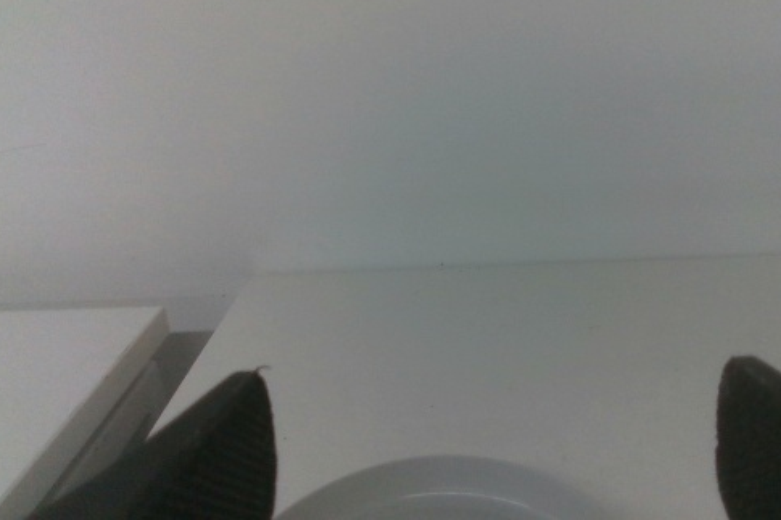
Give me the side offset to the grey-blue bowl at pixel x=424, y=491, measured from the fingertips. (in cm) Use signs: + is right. -2.9
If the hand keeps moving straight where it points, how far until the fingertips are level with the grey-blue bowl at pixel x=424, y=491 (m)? 0.204
